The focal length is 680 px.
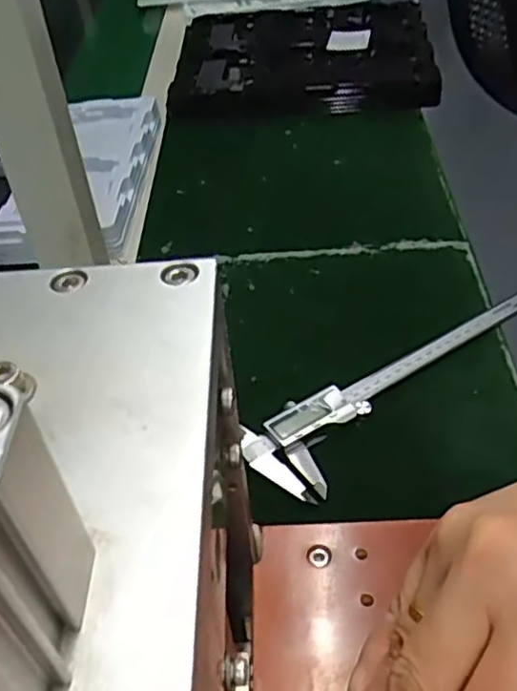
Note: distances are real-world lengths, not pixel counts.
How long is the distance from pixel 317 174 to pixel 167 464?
67.2 centimetres

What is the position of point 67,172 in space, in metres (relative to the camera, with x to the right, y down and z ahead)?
(-0.122, -0.109, 0.445)

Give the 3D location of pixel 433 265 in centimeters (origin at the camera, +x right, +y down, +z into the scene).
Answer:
(15.4, -6.8, 60.8)

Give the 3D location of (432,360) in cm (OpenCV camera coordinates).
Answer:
(12.7, 1.2, 49.8)

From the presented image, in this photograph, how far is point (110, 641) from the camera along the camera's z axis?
0.105 metres

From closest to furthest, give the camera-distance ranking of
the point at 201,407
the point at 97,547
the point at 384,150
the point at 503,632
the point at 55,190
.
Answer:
the point at 97,547 < the point at 201,407 < the point at 503,632 < the point at 55,190 < the point at 384,150

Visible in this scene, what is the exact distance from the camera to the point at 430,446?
44.4 cm

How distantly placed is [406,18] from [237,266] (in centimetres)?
55.1

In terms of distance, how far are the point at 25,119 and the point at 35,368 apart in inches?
12.18

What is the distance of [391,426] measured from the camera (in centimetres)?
45.2

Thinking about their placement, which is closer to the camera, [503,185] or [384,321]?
[384,321]

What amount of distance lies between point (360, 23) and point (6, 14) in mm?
677

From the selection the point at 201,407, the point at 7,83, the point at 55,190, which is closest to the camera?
the point at 201,407

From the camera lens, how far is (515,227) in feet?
3.163

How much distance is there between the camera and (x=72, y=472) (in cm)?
13.4

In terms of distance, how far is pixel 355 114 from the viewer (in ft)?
2.672

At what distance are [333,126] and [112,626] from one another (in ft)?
2.492

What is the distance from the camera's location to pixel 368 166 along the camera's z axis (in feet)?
2.428

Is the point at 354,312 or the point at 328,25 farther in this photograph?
the point at 328,25

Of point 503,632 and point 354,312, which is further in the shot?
point 354,312

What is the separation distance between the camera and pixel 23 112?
0.416 metres

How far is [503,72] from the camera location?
22.56 inches

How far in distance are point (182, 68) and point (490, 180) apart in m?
0.412
